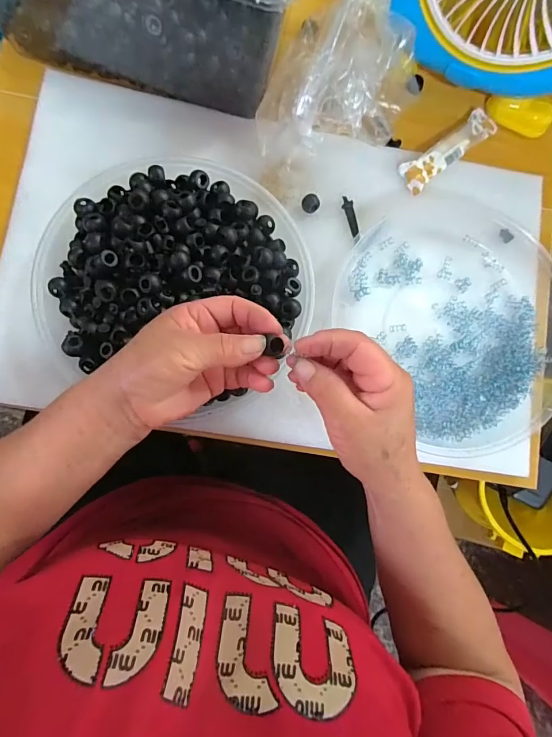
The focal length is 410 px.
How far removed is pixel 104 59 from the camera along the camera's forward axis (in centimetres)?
38.9

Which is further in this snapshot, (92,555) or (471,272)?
(471,272)

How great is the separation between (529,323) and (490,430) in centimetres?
11.7

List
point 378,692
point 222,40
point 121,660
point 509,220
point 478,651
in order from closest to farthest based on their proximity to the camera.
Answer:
point 121,660, point 378,692, point 478,651, point 222,40, point 509,220

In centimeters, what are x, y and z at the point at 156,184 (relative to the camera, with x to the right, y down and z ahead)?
(-10.4, -16.0, 35.5)

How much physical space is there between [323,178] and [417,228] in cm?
10.8

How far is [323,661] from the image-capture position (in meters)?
0.23

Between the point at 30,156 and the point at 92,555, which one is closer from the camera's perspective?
the point at 92,555

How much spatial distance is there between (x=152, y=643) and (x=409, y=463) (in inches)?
7.00

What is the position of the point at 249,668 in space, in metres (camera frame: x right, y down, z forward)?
(-0.014, 0.165, 0.225)

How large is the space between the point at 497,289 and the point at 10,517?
458 millimetres

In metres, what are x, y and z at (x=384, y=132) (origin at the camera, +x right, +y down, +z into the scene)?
(0.106, -0.230, 0.399)

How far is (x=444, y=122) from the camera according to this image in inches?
18.19

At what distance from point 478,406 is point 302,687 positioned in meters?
0.29

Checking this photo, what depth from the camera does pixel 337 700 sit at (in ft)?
0.72

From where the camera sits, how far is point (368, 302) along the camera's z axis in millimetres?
400

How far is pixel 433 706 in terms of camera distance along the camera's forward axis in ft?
0.88

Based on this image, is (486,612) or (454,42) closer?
(486,612)

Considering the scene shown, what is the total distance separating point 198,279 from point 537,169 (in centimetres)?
40.8

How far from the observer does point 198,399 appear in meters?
0.29

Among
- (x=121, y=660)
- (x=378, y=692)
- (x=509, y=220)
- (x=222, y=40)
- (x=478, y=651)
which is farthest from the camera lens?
(x=509, y=220)

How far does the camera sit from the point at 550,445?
651 millimetres

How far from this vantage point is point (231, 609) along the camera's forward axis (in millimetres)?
249
